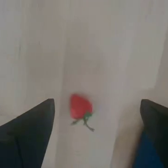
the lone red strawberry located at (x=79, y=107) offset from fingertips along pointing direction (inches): 3.1
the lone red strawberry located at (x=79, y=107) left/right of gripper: left
